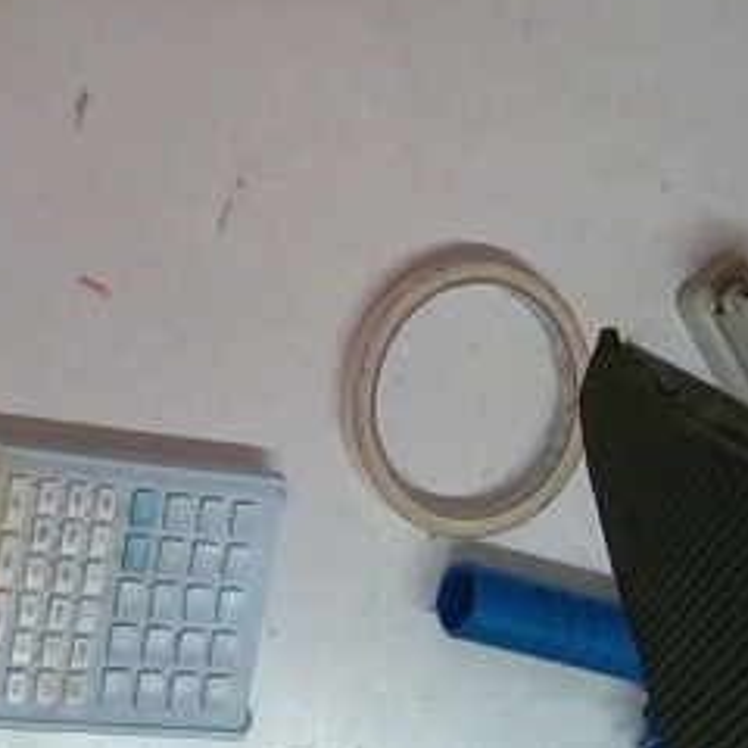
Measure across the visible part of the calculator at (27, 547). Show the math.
Real size ~ 7.7 cm
Opposite edges: (10, 723), (37, 450)
Size in pixels = sqrt((37 - 10)**2 + (723 - 450)**2) = 274 px
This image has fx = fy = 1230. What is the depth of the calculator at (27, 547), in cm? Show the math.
Distance = focal length * real size / size in pixels = 1230 * 7.7 / 274 = 34.6 cm
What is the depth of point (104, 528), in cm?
35.4
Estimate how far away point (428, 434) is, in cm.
41.0
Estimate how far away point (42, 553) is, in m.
0.349
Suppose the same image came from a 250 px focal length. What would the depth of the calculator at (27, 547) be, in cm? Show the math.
Distance = focal length * real size / size in pixels = 250 * 7.7 / 274 = 7.0 cm
